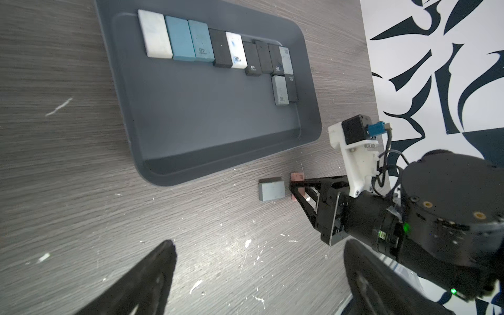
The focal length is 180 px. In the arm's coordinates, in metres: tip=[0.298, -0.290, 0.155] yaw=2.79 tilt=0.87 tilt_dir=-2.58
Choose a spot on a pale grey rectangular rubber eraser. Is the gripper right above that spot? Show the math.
Pale grey rectangular rubber eraser: pixel (272, 190)
Going straight down, the gripper lands at: (187, 216)
Offset right in the picture ≈ 0.120 m
Offset up in the picture ≈ 0.025 m
Picture right, in the arm's axes = (cos(yaw), sin(yaw)) = (cos(2.79), sin(2.79)) = (-0.939, 0.344)
Picture up, in the arm's axes = (-sin(yaw), cos(yaw)) = (-0.344, -0.939)
Move = offset right × picture right + offset up × picture up = 0.120 × (-0.939, 0.344) + 0.025 × (-0.344, -0.939) = (-0.121, 0.018) m
New position = tip + move = (0.298, -0.290) + (-0.121, 0.018) = (0.177, -0.272) m
Length of the move = √((-0.121)² + 0.018²) = 0.122 m
Lined up (within 0.02 m)? 0.122 ≥ 0.02, so no
